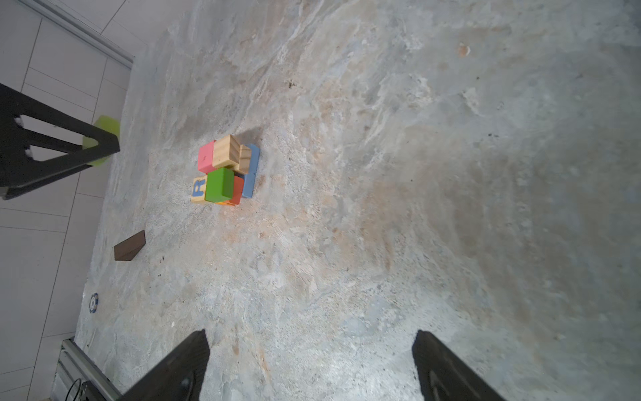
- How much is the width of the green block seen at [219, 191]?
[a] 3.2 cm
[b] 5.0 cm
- [a] 3.2 cm
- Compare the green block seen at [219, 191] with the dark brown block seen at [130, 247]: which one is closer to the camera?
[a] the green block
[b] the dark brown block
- [a] the green block
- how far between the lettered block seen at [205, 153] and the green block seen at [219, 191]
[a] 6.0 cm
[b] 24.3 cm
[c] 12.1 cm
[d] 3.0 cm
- [a] 6.0 cm
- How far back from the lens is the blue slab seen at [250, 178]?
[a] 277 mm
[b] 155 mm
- [a] 277 mm
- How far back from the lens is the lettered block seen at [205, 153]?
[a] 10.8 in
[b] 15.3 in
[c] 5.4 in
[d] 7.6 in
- [a] 10.8 in
